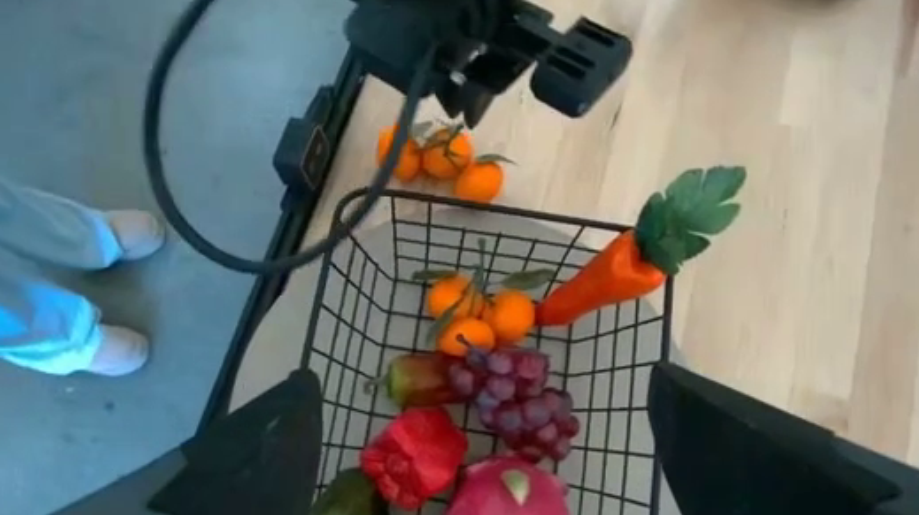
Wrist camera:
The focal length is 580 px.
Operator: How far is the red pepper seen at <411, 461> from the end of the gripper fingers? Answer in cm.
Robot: The fingertips are 28.8 centimetres from the red pepper seen at <411, 461>.
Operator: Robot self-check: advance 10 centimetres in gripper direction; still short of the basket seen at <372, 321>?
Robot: yes
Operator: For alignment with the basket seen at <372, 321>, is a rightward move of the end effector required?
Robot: no
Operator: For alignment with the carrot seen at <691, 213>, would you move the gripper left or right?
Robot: The answer is right.
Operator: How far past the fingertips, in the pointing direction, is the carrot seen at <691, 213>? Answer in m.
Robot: About 0.234 metres along the axis.
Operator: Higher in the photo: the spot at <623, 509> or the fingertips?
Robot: The fingertips are higher in the photo.
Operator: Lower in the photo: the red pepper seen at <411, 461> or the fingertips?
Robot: The red pepper seen at <411, 461> is lower in the photo.
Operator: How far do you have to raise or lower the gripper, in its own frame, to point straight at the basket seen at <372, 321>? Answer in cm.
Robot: The TCP, moving up or down in the tool frame to center on the basket seen at <372, 321>, needs to go 12.8 centimetres down.
